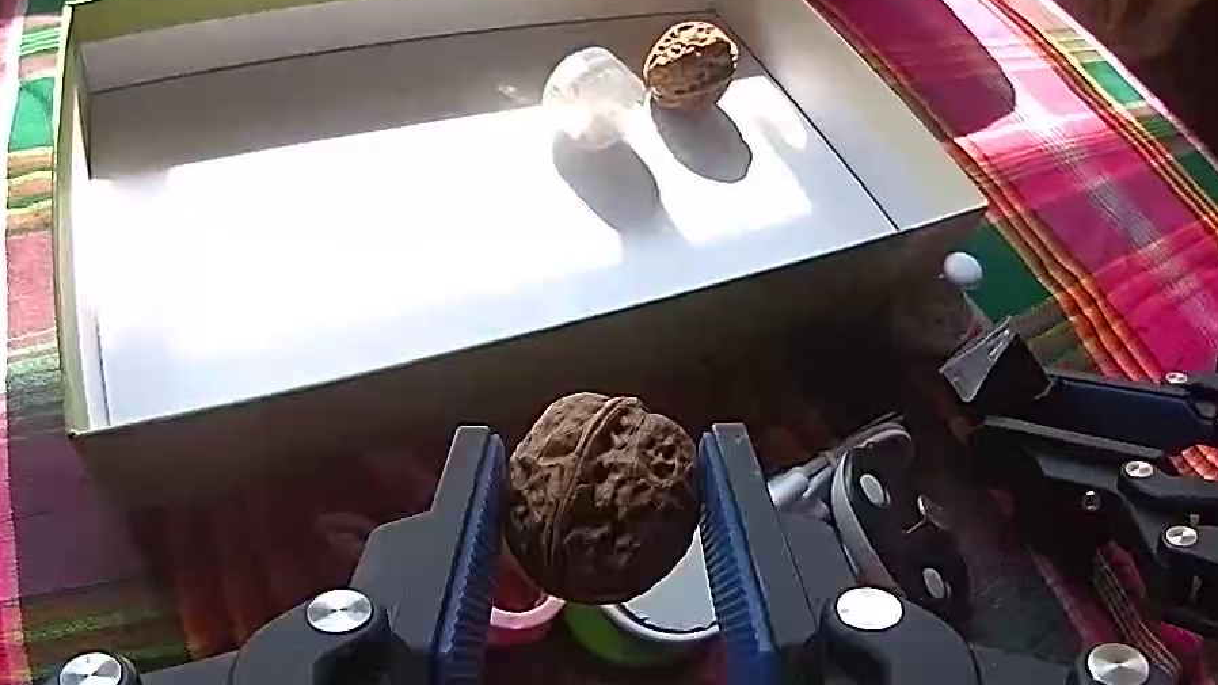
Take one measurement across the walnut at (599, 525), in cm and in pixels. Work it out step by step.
Real size ≈ 2.9 cm
Endpoints: (592, 604), (613, 396)
Size in pixels = √((613 - 592)² + (604 - 396)²) = 209 px
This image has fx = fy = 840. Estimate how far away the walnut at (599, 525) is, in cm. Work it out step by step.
Depth = focal length × real size / size in pixels = 840 × 2.9 / 209 = 11.7 cm
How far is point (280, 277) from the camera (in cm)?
20.4
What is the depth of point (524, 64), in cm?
28.1
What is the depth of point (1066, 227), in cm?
29.2
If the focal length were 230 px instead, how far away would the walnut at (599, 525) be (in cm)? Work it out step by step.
Depth = focal length × real size / size in pixels = 230 × 2.9 / 209 = 3.2 cm
